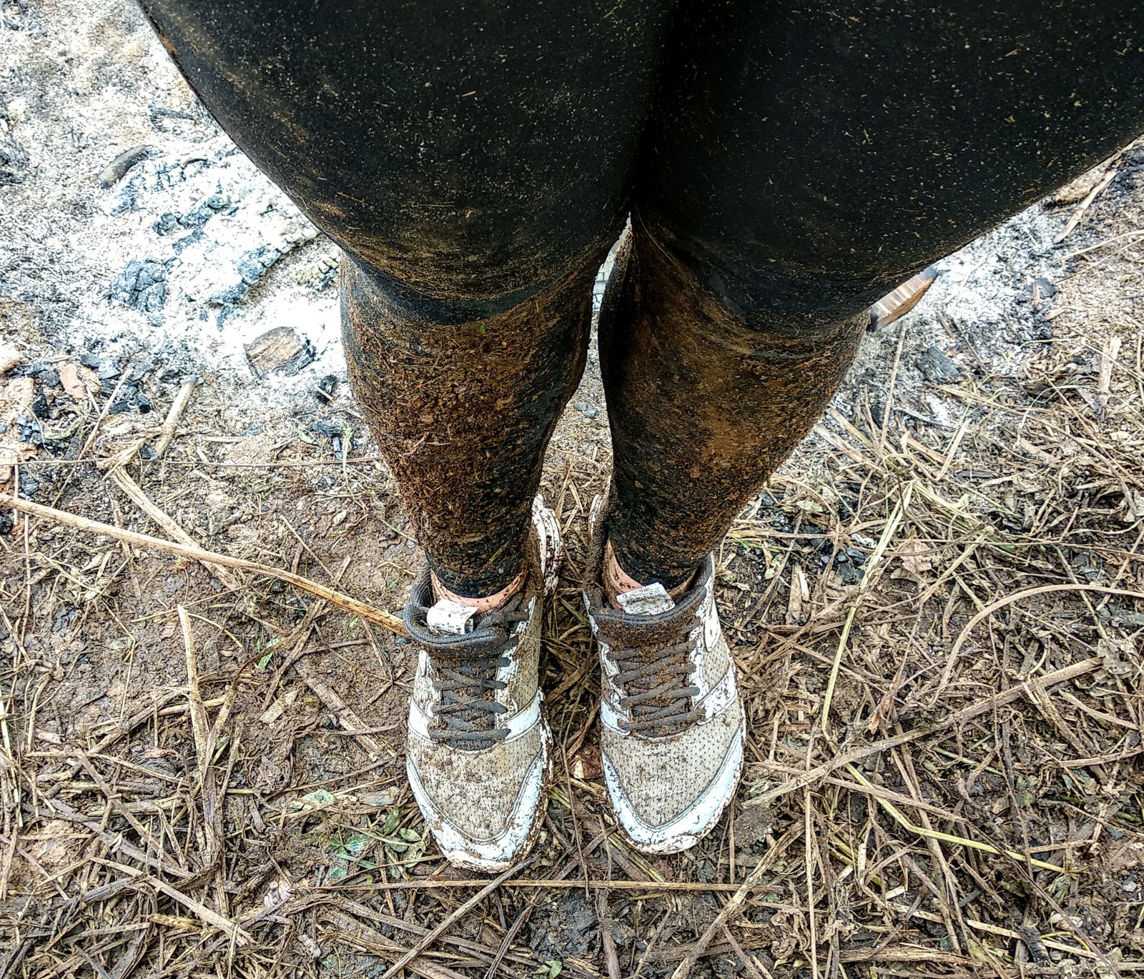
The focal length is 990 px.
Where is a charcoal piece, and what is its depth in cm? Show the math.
Location: (279, 352)
Edges: (246, 356), (314, 349)
Apparent size = sqrt((314 - 246)^2 + (356 - 349)^2) = 68 px
Physical size: about 5.8 cm
Depth = focal length * physical size / apparent size = 990 * 5.8 / 68 = 84.4 cm
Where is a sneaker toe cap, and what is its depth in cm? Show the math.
Location: (674, 780)
Edges: (619, 819), (743, 731)
Apparent size = sqrt((743 - 619)^2 + (819 - 731)^2) = 152 px
Physical size: about 9.9 cm
Depth = focal length * physical size / apparent size = 990 * 9.9 / 152 = 64.5 cm
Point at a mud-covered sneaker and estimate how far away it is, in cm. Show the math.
Location: (484, 712)
Edges: (470, 867), (539, 497)
Apparent size = sqrt((539 - 470)^2 + (867 - 497)^2) = 376 px
Physical size: about 23.8 cm
Depth = focal length * physical size / apparent size = 990 * 23.8 / 376 = 62.7 cm
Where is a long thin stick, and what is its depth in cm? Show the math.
Location: (924, 733)
Edges: (746, 802), (1103, 661)
Apparent size = sqrt((1103 - 746)^2 + (802 - 661)^2) = 384 px
Physical size: about 26.8 cm
Depth = focal length * physical size / apparent size = 990 * 26.8 / 384 = 69.1 cm
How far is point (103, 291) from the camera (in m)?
0.839
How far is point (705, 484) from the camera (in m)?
0.509
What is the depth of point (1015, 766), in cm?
67.8
